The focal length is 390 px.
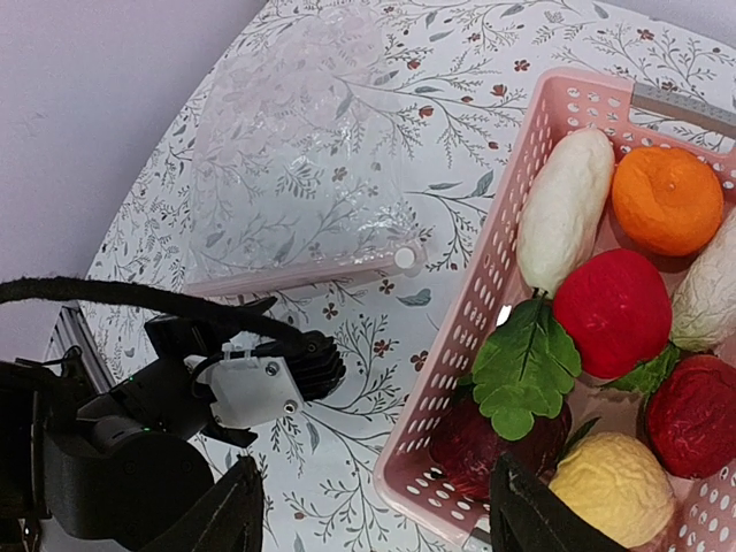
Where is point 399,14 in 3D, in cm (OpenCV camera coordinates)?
(3.7, -32.6, 41.9)

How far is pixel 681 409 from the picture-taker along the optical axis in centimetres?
15.5

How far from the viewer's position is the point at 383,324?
31.3 cm

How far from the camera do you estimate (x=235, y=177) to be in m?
0.45

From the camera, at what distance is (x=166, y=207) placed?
0.50m

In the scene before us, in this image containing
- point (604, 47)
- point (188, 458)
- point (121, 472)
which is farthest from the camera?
point (604, 47)

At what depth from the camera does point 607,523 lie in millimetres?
145

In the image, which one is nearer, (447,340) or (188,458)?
(188,458)

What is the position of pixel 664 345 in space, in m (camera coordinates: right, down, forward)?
(0.170, 0.041, 0.180)

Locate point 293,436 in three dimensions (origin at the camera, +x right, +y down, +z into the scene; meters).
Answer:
(-0.066, 0.141, 0.316)

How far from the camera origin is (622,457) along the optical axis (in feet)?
0.53

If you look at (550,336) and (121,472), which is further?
(550,336)

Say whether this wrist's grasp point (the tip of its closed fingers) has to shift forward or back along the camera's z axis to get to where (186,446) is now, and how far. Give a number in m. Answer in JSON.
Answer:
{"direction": "forward", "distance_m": 0.054}

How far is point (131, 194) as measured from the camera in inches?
22.04

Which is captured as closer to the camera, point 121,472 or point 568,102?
point 121,472

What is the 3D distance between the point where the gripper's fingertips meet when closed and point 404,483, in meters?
0.13

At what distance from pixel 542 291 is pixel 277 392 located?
0.17 meters

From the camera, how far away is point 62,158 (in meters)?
0.49

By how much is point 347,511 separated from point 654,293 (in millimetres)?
271

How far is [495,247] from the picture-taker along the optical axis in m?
0.23

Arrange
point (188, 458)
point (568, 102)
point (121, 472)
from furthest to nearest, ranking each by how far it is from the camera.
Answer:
1. point (568, 102)
2. point (188, 458)
3. point (121, 472)

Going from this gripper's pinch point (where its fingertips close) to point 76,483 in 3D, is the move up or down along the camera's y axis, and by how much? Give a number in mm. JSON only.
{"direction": "down", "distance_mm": 28}

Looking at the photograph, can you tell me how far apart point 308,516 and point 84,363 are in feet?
1.51

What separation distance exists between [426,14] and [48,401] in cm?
51.0

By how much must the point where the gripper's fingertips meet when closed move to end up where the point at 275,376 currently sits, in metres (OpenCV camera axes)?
(-0.052, 0.003, 0.108)

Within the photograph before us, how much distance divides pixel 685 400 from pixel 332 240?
30.3cm

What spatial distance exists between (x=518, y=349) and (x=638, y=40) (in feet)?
1.10
